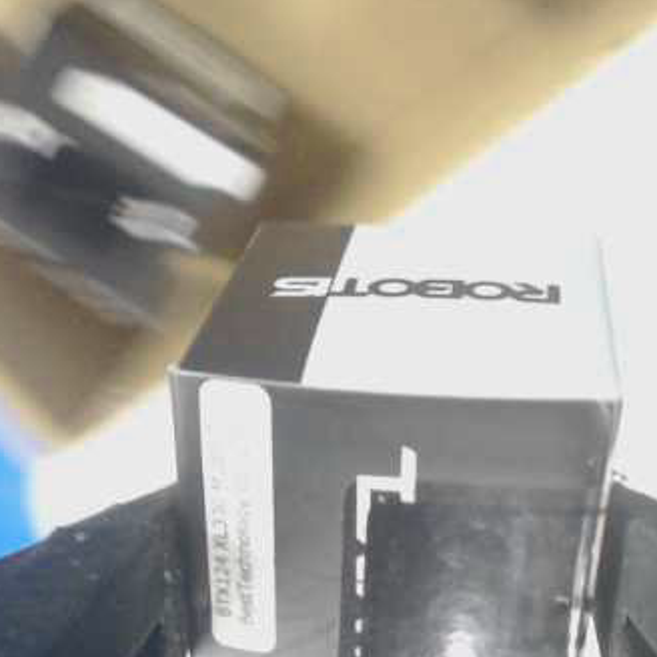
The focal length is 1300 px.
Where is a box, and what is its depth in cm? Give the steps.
Pixel: (395, 401)
Edge pixels: (180, 507), (600, 529)
Size in the image = √((600 - 180)² + (529 - 507)²) = 421 px
Real size ≈ 4.3 cm
Distance = focal length × real size / size in the image = 1300 × 4.3 / 421 = 13.3 cm
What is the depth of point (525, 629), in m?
0.134
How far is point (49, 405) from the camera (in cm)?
30.9
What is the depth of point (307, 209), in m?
0.321
